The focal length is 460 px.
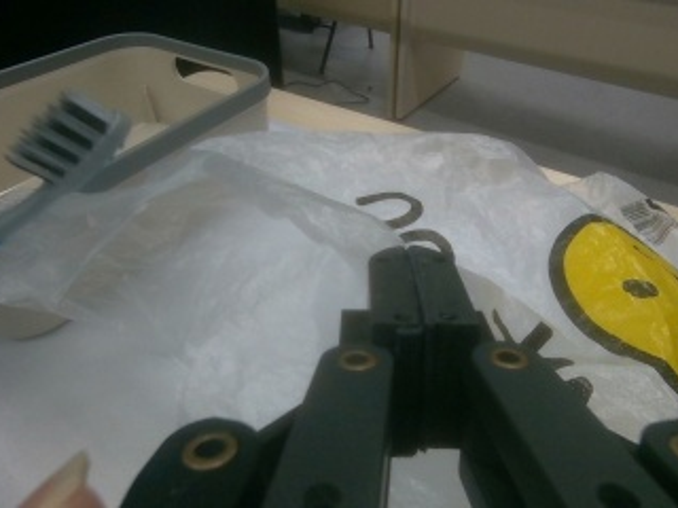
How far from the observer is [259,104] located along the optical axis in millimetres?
368

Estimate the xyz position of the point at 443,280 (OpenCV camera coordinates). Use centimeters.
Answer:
(2.1, 0.5, 9.2)

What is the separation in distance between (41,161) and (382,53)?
2.452 m

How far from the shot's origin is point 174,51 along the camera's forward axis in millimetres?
445

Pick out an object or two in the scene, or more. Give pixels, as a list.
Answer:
- bag (236, 244)

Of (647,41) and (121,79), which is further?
(647,41)

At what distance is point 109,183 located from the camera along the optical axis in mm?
281

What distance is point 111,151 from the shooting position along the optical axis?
125 mm

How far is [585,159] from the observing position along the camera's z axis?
5.483 feet

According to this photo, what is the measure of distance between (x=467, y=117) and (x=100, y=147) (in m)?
1.970

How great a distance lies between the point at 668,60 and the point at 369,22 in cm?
96.9

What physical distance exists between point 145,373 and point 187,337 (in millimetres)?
31

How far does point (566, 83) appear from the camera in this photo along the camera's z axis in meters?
2.135

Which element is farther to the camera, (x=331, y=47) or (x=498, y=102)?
(x=331, y=47)

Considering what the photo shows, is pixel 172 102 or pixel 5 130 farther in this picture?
pixel 172 102

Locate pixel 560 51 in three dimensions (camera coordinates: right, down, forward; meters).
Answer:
(0.690, -0.631, 1.387)

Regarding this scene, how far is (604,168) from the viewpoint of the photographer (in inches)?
64.25

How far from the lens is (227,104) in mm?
340
